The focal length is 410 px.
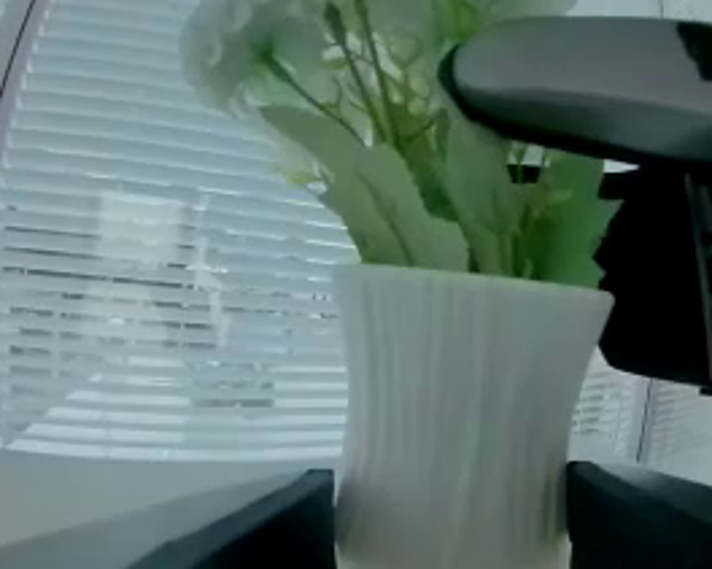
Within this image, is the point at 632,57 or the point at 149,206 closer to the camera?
the point at 632,57

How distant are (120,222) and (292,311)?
223mm

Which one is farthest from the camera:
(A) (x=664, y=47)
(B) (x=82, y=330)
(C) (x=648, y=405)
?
(C) (x=648, y=405)

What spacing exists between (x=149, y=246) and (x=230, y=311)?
0.385 feet

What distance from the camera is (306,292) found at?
510 mm

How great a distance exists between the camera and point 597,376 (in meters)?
0.651

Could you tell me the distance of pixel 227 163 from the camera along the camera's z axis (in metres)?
0.479

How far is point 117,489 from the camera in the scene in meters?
0.446

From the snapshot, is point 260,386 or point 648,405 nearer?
point 260,386

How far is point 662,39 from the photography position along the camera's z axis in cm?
6.9

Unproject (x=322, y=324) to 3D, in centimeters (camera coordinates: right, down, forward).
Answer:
(-4.3, 5.0, 51.7)

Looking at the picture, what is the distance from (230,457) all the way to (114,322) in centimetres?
20.8

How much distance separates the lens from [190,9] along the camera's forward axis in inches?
17.86

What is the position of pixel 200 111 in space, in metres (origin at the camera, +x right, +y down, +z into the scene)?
(-0.188, -0.200, 0.465)

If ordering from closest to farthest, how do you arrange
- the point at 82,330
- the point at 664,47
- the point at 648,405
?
the point at 664,47, the point at 82,330, the point at 648,405

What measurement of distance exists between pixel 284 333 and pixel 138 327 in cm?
16.8

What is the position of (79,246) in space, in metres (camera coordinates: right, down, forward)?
(-0.313, -0.041, 0.439)

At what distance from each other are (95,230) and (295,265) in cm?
23.2

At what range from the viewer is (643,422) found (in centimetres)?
68.8

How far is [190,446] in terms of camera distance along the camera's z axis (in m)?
0.477

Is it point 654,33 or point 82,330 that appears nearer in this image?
point 654,33

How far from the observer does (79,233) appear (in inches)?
17.24

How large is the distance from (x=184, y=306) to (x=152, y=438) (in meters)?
0.161
